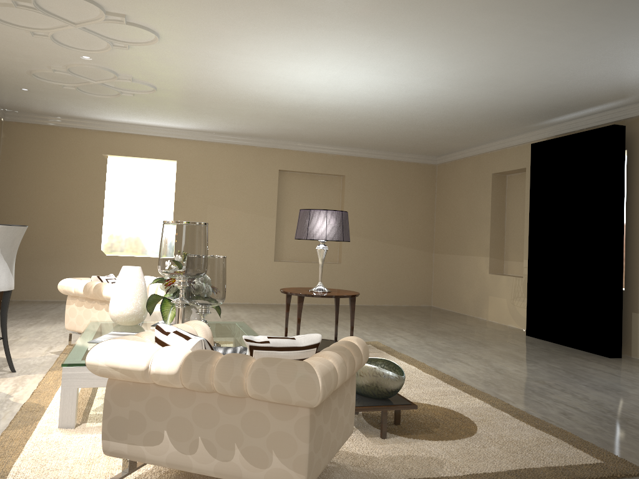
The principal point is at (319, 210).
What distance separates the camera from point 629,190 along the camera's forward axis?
5235mm

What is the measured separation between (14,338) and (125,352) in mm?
3392

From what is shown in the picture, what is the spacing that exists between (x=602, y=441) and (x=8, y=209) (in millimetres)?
6913

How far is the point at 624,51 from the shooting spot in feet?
12.8

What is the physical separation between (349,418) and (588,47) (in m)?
3.13

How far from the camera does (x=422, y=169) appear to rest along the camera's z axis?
873cm

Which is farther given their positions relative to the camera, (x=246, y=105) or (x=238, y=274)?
(x=238, y=274)

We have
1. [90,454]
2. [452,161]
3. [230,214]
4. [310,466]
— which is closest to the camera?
[310,466]

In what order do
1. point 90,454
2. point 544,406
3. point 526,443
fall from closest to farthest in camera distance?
point 90,454 < point 526,443 < point 544,406

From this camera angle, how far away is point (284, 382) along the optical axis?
165 centimetres

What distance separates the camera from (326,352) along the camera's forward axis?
187cm

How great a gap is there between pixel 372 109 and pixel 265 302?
339 centimetres

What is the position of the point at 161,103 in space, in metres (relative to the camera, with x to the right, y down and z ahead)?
(-1.76, -1.18, 6.16)

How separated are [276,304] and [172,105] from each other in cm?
324

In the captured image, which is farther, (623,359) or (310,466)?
(623,359)

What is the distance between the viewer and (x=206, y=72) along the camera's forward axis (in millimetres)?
4900

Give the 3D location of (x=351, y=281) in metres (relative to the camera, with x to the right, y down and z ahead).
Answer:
(0.48, 1.08, 8.31)

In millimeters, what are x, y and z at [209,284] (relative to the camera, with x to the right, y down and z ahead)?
(-599, 407, 3006)

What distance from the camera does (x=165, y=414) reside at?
1821 mm

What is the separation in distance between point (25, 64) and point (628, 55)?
4.94m

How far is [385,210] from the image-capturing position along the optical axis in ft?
27.9

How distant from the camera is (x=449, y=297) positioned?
820 cm

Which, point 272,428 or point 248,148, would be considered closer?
point 272,428
